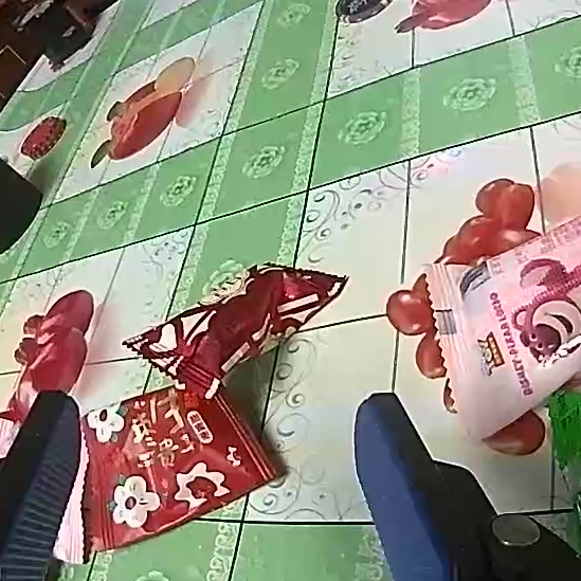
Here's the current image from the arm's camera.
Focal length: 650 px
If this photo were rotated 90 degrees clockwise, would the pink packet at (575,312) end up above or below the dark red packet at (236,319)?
below
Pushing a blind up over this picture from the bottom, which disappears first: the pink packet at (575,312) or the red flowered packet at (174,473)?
the red flowered packet
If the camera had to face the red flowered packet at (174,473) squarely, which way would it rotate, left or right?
left
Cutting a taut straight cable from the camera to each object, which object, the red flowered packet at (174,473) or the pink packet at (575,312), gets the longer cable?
the red flowered packet
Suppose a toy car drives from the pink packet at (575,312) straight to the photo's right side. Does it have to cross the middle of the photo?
no
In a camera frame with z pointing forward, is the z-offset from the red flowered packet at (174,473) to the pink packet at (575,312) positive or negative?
negative
